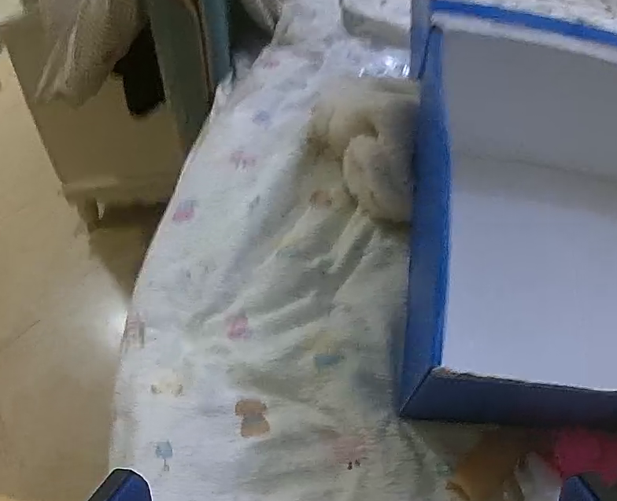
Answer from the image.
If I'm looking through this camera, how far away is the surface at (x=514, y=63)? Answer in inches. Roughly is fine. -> It's 11 inches away.
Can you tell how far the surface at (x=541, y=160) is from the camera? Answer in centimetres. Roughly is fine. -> Around 36 centimetres.
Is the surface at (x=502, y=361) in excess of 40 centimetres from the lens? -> No
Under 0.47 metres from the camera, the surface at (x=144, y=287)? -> Yes
